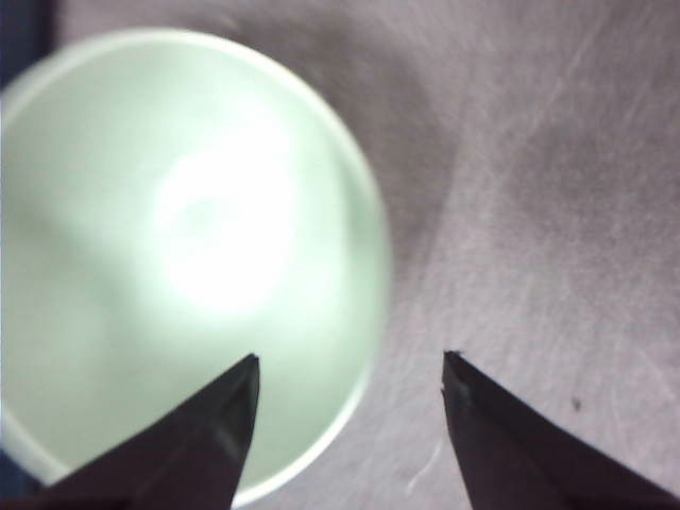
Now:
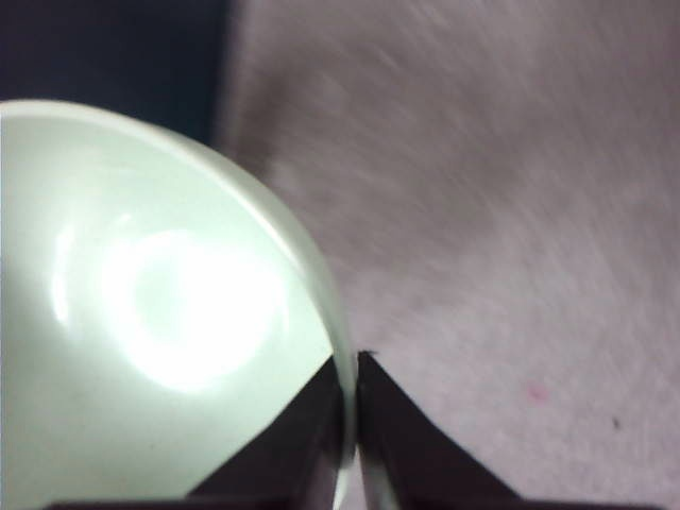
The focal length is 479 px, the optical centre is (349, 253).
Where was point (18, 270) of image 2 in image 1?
out of view
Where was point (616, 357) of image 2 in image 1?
[557, 319]
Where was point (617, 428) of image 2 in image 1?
[578, 411]
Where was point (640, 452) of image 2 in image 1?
[617, 435]
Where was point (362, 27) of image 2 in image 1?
out of view
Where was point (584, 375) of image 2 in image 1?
[524, 350]
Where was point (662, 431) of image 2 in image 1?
[638, 403]
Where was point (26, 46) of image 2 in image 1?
out of view
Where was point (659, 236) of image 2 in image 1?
[571, 157]
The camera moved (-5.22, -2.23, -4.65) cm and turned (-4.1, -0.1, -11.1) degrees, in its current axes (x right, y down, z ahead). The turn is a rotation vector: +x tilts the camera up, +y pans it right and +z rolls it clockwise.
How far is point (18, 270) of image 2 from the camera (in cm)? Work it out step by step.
Match in image 1: out of view, so can't triangulate
Estimated depth ~ 14.6 cm
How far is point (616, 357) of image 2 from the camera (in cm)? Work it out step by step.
Match in image 1: (557, 319)
Lens distortion: small
Corrected for the turn = (557, 319) rotated by (4.1, 0.1, 11.1) degrees = (543, 323)
Shift in x = 543 - 616 = -73 px
Pixels from centre = 543 - 349 = 194 px
Depth = (focal length * move right - pixels from centre * move ahead) / shift = (479 * (-5.22) - 194 * (-4.65)) / (-73) = (-2500.38 - (-902.1)) / (-73) = -1598.28 / (-73) = 21.9 cm
